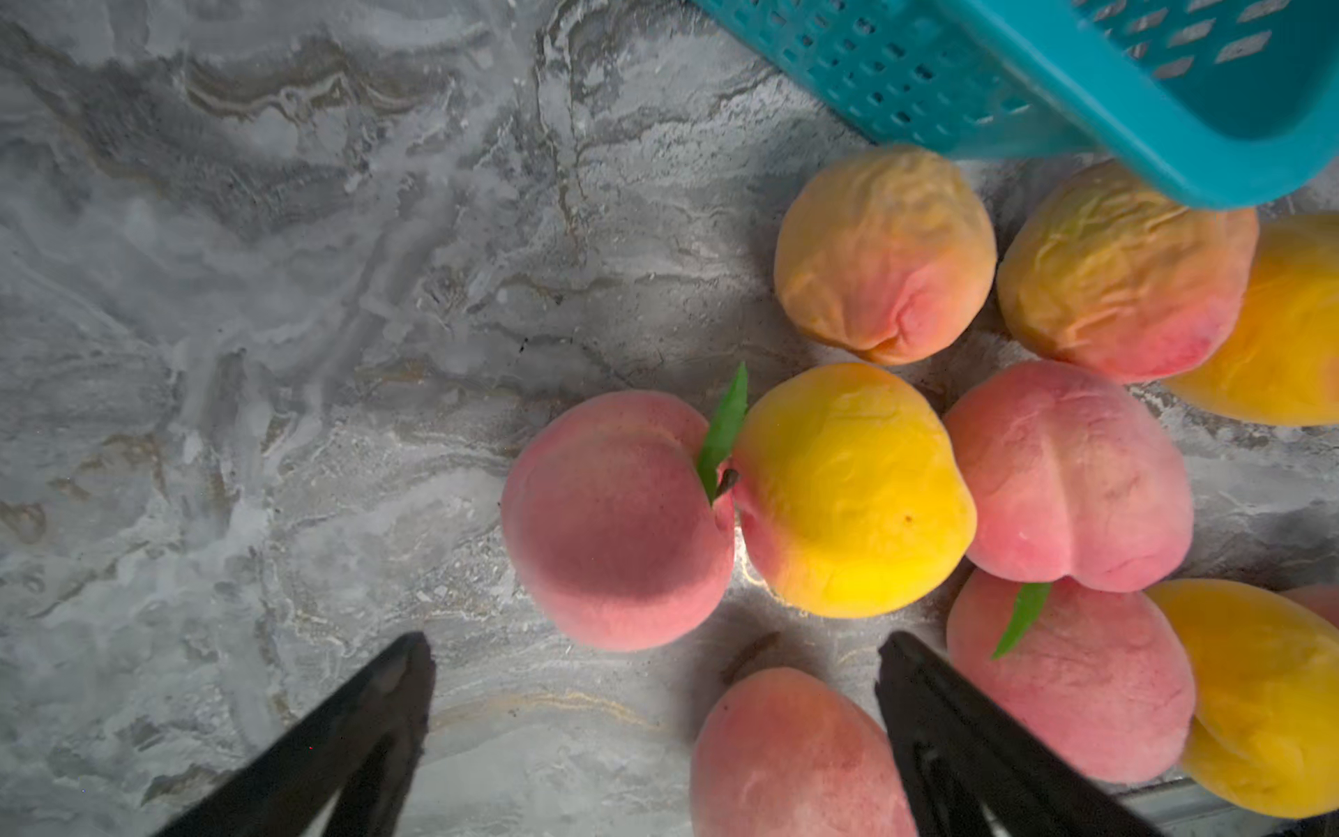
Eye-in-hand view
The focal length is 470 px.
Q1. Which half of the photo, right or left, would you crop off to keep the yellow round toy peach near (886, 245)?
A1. left

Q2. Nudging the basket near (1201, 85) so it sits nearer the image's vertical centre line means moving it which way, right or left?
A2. left

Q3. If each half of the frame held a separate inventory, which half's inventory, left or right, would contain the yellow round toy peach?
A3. right

